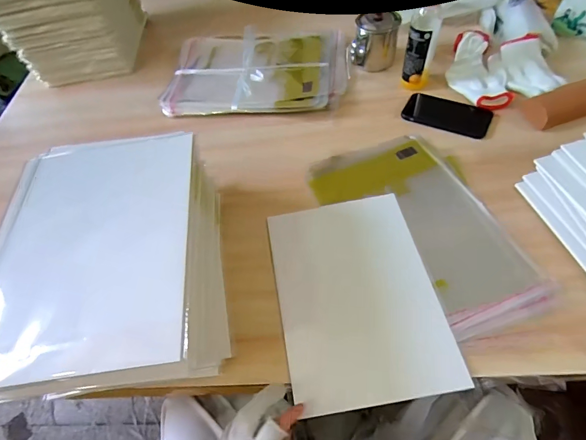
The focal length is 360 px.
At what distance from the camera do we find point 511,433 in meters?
0.479

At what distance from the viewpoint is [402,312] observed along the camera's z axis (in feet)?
1.549

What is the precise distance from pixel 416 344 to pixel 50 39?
0.820 meters

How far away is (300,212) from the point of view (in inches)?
22.11

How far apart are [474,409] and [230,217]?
454 mm

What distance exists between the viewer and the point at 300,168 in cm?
63.4

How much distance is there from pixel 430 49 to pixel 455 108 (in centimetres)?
12.2

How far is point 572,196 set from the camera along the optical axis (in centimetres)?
48.9

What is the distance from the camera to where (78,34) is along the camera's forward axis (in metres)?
0.703

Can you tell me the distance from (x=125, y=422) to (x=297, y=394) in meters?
0.999

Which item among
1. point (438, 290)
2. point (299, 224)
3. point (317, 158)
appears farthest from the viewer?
point (317, 158)

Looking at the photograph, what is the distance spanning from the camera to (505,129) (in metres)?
0.635

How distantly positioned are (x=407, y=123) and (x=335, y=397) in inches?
18.80

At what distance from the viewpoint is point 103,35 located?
739 mm

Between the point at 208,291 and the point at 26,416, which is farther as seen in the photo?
the point at 26,416

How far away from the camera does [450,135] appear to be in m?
0.648

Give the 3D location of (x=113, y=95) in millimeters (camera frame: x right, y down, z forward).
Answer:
(-385, -268, 760)

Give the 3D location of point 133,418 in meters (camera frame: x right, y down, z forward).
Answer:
(-0.518, 0.644, 1.143)

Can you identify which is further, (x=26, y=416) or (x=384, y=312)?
(x=26, y=416)

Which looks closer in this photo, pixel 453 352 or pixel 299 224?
pixel 453 352

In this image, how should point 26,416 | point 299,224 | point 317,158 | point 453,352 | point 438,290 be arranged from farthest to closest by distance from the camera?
point 26,416, point 317,158, point 299,224, point 438,290, point 453,352

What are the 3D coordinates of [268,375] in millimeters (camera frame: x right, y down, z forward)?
(-31, 194, 443)

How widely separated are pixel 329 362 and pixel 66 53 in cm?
75.1
